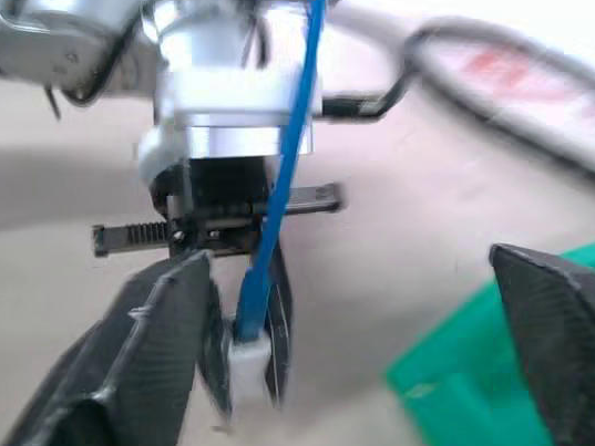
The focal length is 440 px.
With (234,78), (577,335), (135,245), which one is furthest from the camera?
(135,245)

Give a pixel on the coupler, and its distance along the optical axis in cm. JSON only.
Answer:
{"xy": [246, 363], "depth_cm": 15.1}

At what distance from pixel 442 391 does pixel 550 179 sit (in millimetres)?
300

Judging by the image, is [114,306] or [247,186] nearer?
[114,306]

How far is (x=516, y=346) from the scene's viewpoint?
89 mm

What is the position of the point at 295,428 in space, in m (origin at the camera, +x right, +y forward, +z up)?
(-0.001, 0.184, -0.086)

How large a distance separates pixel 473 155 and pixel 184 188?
32.2 centimetres

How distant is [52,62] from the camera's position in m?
0.208

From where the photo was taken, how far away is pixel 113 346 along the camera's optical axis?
6.4 centimetres

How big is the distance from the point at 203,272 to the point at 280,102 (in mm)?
72

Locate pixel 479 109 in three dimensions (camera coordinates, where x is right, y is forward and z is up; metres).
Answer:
(0.192, 0.451, 0.121)

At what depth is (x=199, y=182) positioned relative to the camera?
0.529 ft

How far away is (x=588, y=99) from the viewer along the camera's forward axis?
0.523m

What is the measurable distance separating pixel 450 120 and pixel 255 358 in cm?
37.7

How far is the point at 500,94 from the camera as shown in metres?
0.493

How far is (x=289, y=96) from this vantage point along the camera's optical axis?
0.145 m

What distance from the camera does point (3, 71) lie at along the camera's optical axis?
0.696 ft

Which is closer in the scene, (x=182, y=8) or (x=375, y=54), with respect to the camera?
(x=182, y=8)
